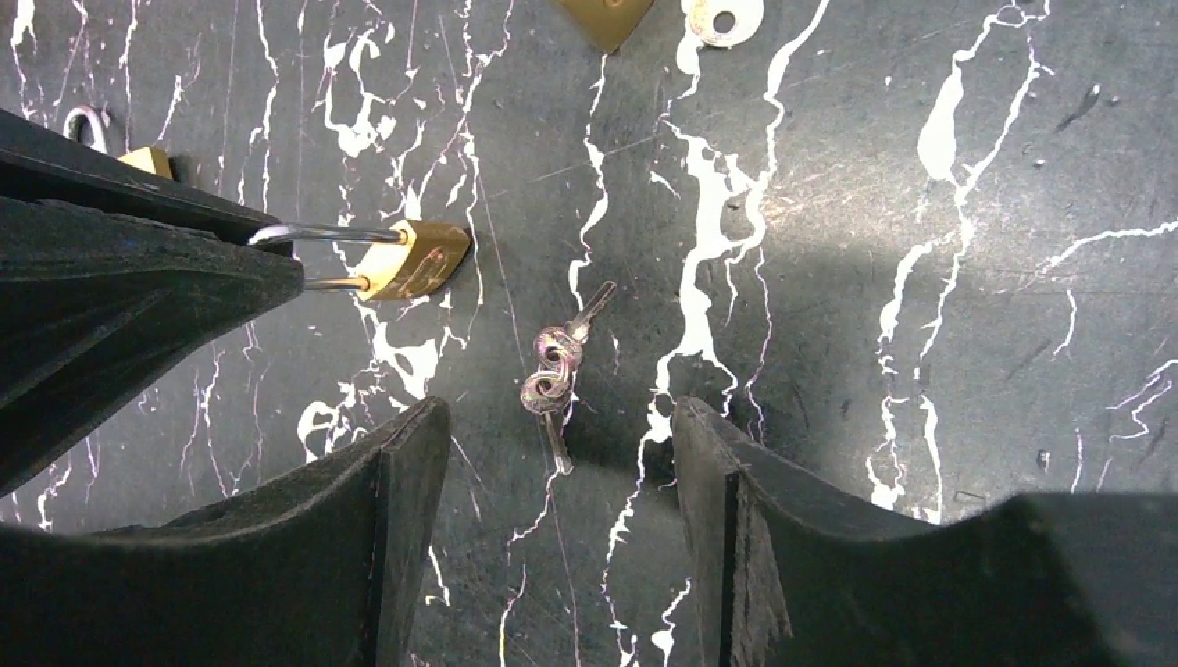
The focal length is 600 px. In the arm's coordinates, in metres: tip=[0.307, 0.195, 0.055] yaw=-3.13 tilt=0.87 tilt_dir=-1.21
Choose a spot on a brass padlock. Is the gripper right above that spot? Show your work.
Brass padlock: pixel (414, 256)
Going straight down, the gripper lands at: (612, 387)
Error right in the picture ≈ -0.052 m
Error up in the picture ≈ 0.041 m
Picture right, in the arm's axes = (cos(yaw), sin(yaw)) = (cos(-3.13), sin(-3.13)) = (-1.000, -0.012)
Picture up, in the arm's axes = (-sin(yaw), cos(yaw)) = (0.012, -1.000)
Move = error right * picture right + error up * picture up = -0.052 * (-1.000, -0.012) + 0.041 * (0.012, -1.000) = (0.052, -0.040) m
New position = tip + move = (0.307, 0.195) + (0.052, -0.040) = (0.359, 0.155) m
Length of the move = sqrt(0.052^2 + (-0.040)^2) = 0.066 m
Lined up (within 0.02 m)? 0.066 >= 0.02, so no
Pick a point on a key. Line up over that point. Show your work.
Key: pixel (550, 417)
Going straight down, the gripper lands at: (612, 387)
Error right in the picture ≈ -0.020 m
Error up in the picture ≈ -0.011 m
Picture right, in the arm's axes = (cos(yaw), sin(yaw)) = (cos(-3.13), sin(-3.13)) = (-1.000, -0.012)
Picture up, in the arm's axes = (-sin(yaw), cos(yaw)) = (0.012, -1.000)
Move = error right * picture right + error up * picture up = -0.020 * (-1.000, -0.012) + (-0.011) * (0.012, -1.000) = (0.020, 0.011) m
New position = tip + move = (0.307, 0.195) + (0.020, 0.011) = (0.327, 0.206) m
Length of the move = sqrt(0.020^2 + 0.011^2) = 0.023 m
Lined up to begin with (within 0.02 m)? 0.023 >= 0.02, so no
